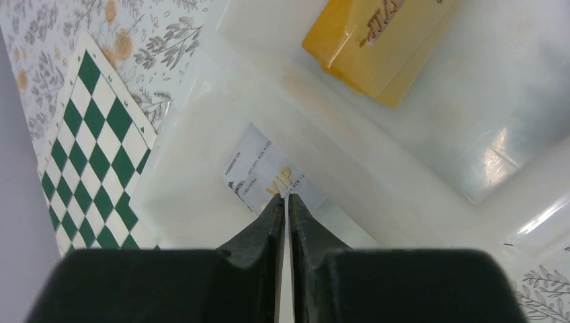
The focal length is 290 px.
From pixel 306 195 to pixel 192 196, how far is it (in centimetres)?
8.3

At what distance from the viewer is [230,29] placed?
0.439ft

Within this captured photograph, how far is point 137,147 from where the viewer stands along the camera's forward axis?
306mm

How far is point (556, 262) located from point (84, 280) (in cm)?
20.0

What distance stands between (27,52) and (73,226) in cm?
25.4

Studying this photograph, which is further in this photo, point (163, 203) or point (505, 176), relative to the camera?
point (163, 203)

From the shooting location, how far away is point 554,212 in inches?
5.66

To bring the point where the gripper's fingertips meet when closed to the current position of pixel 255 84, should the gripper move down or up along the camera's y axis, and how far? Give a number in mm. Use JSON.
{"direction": "up", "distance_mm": 53}

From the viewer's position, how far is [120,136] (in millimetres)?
319

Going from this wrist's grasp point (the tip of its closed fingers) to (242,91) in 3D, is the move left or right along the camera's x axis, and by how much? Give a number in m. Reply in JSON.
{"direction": "left", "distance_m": 0.020}

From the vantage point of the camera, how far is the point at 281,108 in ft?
0.402

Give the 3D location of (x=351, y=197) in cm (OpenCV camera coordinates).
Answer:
(2.6, 1.3, 11.7)

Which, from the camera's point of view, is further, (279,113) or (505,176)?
(505,176)

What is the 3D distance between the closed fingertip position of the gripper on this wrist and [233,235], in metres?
0.082

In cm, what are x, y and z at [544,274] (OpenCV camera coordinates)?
(13.3, 5.7, 15.0)

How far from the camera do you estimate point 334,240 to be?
88mm

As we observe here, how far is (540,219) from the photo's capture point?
147 mm

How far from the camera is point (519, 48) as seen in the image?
0.138 meters

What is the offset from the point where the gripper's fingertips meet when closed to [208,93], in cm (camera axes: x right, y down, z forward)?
(-4.2, -5.7, 0.8)

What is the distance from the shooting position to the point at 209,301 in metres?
0.033

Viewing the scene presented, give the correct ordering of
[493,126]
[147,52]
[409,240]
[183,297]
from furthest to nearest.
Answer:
1. [147,52]
2. [493,126]
3. [409,240]
4. [183,297]

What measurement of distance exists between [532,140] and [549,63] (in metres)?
0.036

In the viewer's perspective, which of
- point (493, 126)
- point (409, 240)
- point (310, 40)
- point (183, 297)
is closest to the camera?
point (183, 297)

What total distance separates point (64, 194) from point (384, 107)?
1.490 ft

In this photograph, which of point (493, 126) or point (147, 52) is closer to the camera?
point (493, 126)

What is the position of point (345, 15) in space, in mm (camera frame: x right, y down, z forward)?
(34, -86, 167)

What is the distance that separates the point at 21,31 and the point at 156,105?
0.301 meters
